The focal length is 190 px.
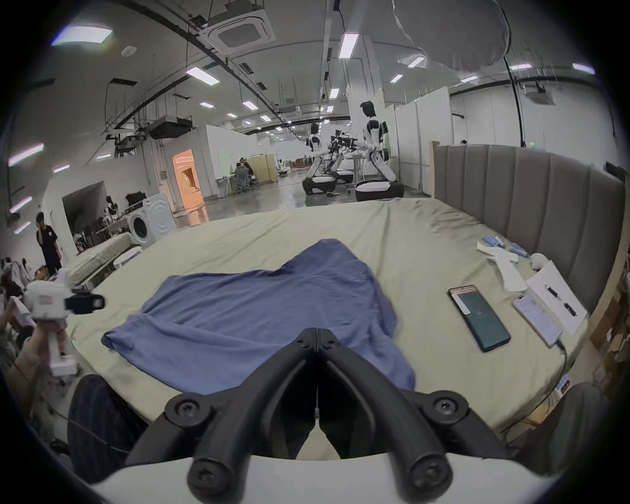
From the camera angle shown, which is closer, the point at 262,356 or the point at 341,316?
the point at 262,356

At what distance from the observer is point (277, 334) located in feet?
1.02

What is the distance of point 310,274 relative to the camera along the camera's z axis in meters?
0.45

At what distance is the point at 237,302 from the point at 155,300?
307mm

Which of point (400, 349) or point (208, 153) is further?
point (208, 153)

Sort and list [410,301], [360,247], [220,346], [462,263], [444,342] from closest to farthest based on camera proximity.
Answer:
[444,342] → [220,346] → [410,301] → [462,263] → [360,247]

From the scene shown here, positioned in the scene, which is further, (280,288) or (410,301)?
(280,288)

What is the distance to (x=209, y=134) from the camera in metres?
5.62

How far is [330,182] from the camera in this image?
384.1 cm

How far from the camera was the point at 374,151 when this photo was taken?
225.3 centimetres

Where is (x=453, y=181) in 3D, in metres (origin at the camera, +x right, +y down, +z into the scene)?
(0.746, -0.382, 0.778)

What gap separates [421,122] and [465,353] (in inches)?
143.04

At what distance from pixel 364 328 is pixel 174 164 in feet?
29.58

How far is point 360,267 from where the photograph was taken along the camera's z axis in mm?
436

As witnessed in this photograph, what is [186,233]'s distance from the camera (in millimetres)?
1055

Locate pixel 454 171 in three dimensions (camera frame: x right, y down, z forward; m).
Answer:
(0.740, -0.430, 0.748)

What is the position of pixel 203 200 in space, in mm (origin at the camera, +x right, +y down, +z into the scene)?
(-4715, -2195, 6814)

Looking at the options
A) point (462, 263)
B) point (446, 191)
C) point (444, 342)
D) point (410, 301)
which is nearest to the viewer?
point (444, 342)

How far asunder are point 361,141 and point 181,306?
2.54 metres

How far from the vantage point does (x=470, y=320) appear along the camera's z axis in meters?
0.25

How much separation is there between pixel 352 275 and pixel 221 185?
784.9 cm

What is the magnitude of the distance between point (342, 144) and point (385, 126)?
0.76 m

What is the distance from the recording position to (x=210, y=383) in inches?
8.57
